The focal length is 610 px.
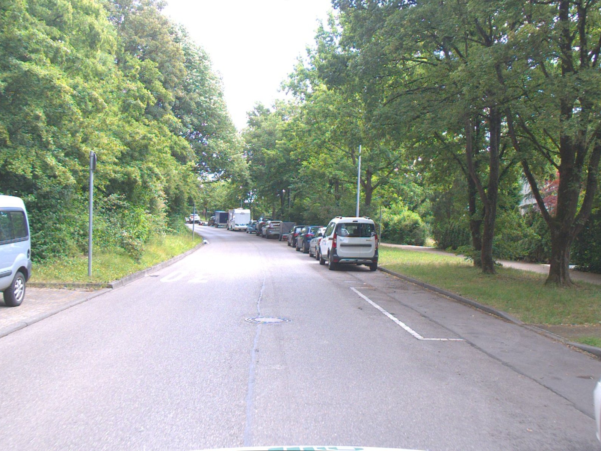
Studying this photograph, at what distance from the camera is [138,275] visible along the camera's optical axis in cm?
1623

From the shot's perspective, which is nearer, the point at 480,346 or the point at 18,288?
the point at 480,346

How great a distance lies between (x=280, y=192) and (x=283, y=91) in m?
29.4

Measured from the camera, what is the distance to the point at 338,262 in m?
21.5

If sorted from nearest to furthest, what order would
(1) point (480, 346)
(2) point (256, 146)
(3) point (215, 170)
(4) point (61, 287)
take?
(1) point (480, 346), (4) point (61, 287), (3) point (215, 170), (2) point (256, 146)

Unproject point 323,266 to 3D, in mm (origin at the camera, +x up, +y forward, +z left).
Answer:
(-1486, 23311, -903)

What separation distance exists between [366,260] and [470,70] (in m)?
10.9

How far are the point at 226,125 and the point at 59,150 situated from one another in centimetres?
3606

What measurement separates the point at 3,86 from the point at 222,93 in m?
37.6

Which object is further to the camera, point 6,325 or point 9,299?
point 9,299

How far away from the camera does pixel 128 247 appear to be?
61.0 feet

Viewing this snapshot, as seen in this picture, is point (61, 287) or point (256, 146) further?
point (256, 146)

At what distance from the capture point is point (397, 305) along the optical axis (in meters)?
12.0

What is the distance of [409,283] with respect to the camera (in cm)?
1682

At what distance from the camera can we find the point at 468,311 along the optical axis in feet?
37.2

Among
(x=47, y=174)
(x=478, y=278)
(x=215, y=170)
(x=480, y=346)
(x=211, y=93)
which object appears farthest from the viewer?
(x=215, y=170)

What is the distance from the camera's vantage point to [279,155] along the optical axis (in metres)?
52.5

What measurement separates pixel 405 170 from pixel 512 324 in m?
25.0

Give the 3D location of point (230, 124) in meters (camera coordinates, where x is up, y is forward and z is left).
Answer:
(8.02, 50.60, 5.88)

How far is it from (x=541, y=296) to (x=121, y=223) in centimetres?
1372

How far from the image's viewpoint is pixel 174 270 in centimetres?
1985

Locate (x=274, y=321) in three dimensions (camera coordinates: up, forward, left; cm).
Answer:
(-146, 974, 42)

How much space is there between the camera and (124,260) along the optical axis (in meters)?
17.1
